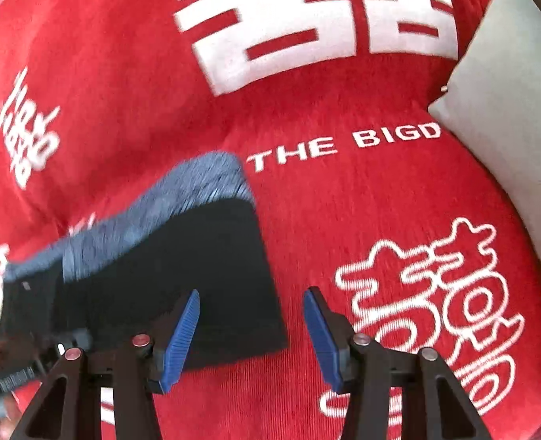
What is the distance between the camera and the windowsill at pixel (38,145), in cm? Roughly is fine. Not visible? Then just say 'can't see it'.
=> can't see it
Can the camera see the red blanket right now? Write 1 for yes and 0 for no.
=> 1
